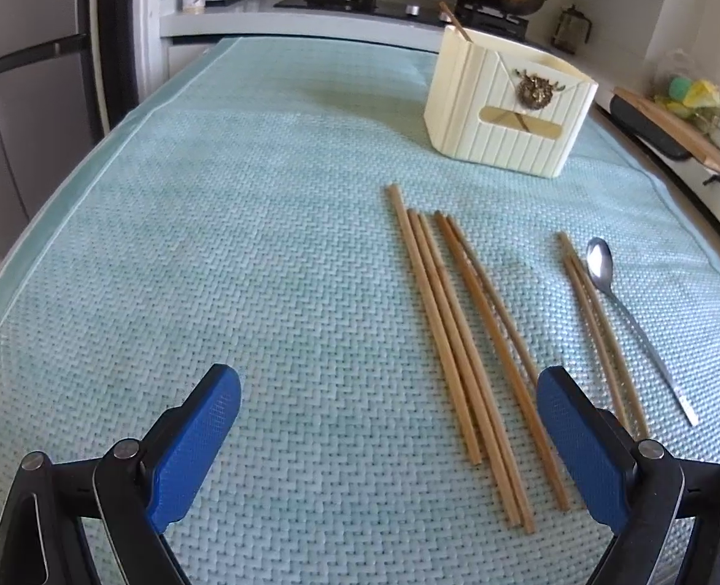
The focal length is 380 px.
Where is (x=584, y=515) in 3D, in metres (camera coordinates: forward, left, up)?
(0.143, -0.111, -0.117)

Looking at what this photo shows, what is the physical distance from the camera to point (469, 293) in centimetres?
24.3

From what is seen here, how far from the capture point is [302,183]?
302mm

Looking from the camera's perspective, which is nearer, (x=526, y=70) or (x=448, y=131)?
(x=526, y=70)

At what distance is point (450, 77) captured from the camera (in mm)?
325

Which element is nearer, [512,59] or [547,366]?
[547,366]

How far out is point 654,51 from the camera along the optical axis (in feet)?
2.138

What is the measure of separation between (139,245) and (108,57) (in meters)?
0.700

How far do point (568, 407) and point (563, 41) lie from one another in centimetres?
143.4

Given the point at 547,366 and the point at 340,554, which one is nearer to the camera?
the point at 340,554

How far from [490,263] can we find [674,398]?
0.178m

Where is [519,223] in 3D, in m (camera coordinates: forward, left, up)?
(0.302, -0.137, 0.059)

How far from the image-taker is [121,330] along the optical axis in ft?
0.614

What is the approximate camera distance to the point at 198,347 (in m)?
0.190

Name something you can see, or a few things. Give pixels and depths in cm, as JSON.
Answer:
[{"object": "wooden chopsticks", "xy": [454, 342], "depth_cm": 21.0}]

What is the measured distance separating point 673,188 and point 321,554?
0.702 metres

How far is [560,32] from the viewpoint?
965 millimetres

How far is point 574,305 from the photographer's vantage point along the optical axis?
24.7cm
